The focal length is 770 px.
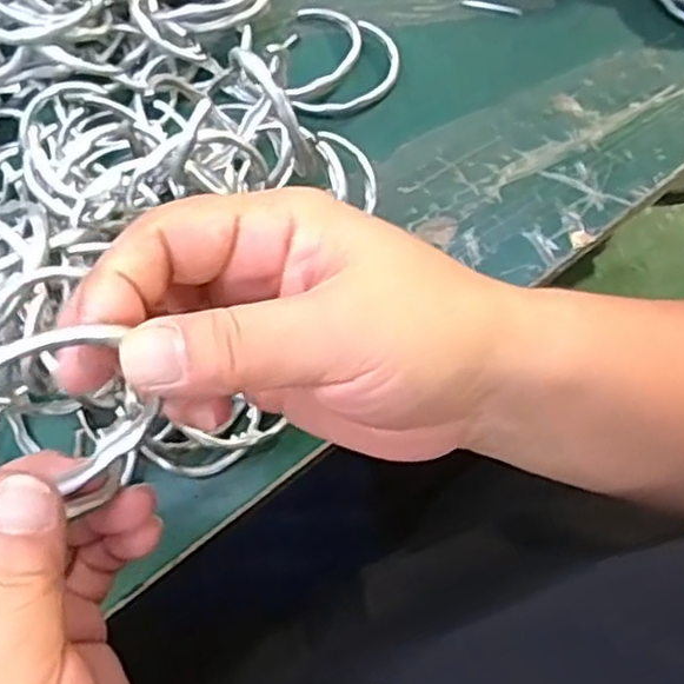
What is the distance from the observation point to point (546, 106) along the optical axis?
380 mm

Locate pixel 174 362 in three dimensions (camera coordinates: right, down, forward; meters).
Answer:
(-0.040, 0.004, 0.183)

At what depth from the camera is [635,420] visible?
0.232 m

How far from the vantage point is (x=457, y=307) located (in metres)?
0.197

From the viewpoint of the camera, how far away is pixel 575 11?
392 mm

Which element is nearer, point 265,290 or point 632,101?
point 265,290

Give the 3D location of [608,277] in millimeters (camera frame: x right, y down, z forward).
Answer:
(381, -95, 1086)

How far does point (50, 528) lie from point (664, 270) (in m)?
1.042

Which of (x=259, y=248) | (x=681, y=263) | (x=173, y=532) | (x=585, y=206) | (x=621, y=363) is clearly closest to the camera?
(x=259, y=248)

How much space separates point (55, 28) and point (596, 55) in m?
0.264

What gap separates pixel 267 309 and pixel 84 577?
129 mm

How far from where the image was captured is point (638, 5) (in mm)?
389

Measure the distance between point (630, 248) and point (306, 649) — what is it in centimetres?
86.9

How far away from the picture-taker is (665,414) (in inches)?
9.25

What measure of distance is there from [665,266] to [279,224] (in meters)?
1.010

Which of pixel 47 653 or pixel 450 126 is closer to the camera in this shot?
pixel 47 653

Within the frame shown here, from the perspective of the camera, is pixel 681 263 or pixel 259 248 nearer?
pixel 259 248

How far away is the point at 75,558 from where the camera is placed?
258mm

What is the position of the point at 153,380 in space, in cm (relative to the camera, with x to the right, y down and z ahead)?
(-4.5, 0.9, 18.4)

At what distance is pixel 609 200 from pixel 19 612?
0.974 ft

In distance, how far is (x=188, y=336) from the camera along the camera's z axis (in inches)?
7.28

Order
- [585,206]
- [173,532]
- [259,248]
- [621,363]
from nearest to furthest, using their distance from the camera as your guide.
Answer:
[259,248] < [621,363] < [173,532] < [585,206]

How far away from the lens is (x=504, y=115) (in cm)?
38.0
